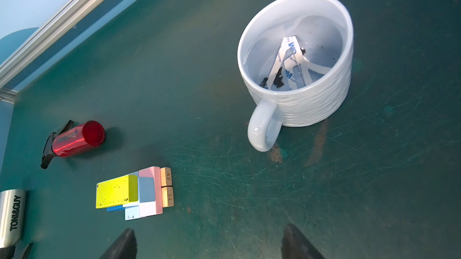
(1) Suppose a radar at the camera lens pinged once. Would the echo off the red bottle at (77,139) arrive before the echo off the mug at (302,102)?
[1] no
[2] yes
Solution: [1] no
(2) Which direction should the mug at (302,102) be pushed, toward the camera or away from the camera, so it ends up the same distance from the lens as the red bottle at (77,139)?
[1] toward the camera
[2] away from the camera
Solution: [2] away from the camera
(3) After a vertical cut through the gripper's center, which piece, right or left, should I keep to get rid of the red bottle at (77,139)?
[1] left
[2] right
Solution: [2] right
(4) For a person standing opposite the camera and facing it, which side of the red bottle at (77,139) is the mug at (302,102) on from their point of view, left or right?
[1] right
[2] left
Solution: [2] left
